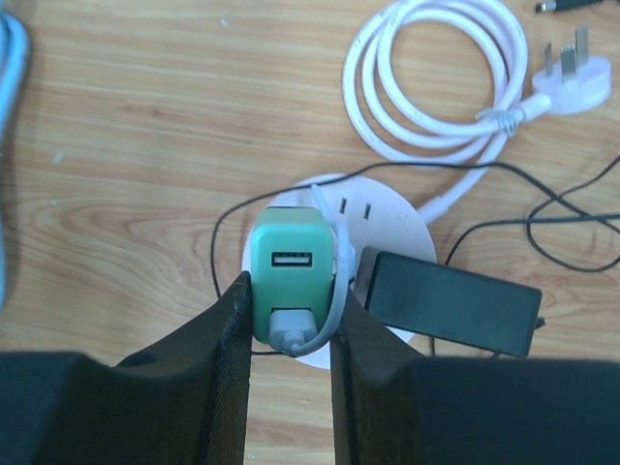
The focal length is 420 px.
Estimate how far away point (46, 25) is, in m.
0.24
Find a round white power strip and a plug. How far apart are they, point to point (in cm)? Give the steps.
Round white power strip: pixel (385, 222), depth ≈ 21.4 cm
Plug: pixel (573, 81), depth ≈ 21.4 cm
Difference in the image plane ≈ 12.2 cm
Depth difference = 21.4 - 21.4 = 0.0 cm
Straight-line distance = sqrt(difference in the image plane^2 + depth difference^2) = sqrt(12.2^2 + 0.0^2) = 12.2 cm
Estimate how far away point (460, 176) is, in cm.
24.4
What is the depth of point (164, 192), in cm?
24.2
